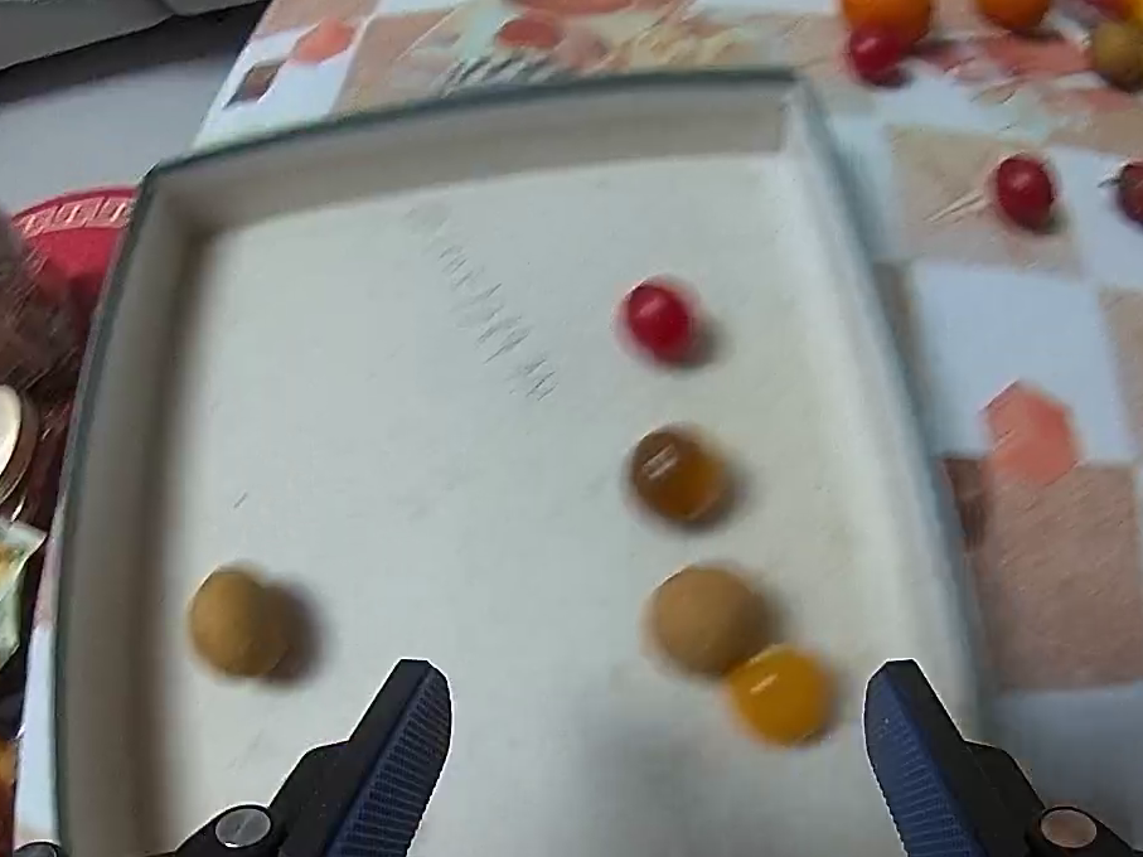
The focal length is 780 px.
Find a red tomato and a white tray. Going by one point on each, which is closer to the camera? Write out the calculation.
Red tomato: at (660, 323), depth ≈ 19.0 cm
White tray: at (247, 216), depth ≈ 22.1 cm
Depths: 19.0 < 22.1
Closer to the camera: red tomato
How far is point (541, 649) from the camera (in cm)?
17.5
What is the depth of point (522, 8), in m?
0.27
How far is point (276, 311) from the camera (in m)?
0.21
